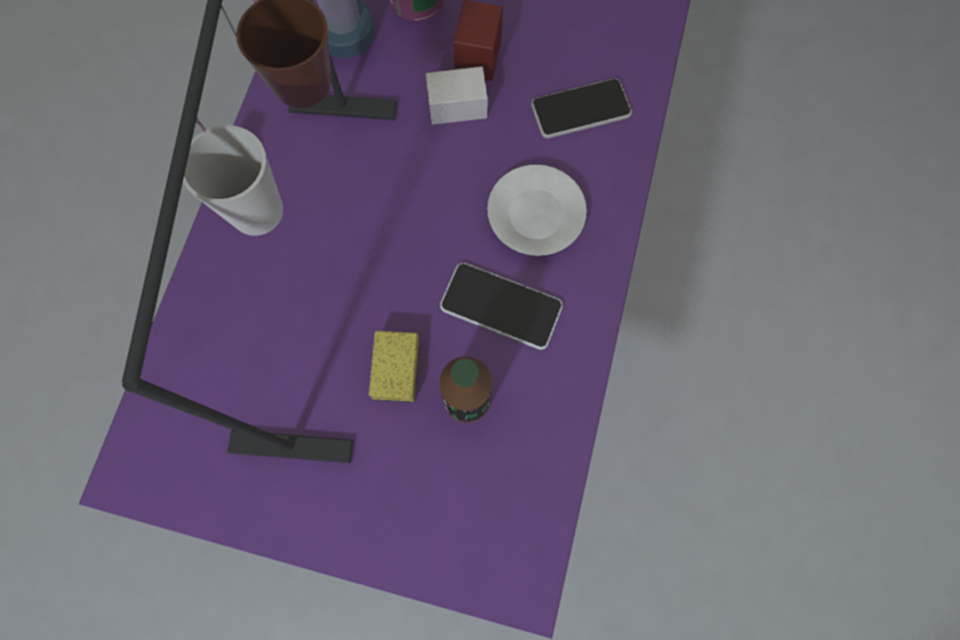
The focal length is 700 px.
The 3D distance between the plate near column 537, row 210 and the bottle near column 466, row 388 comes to 34.3 centimetres.
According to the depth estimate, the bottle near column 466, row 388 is 78.3 centimetres from the camera.
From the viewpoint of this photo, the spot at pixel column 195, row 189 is 58.1 centimetres away.
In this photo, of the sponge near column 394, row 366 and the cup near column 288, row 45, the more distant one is the sponge.
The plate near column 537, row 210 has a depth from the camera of 101.2 centimetres.
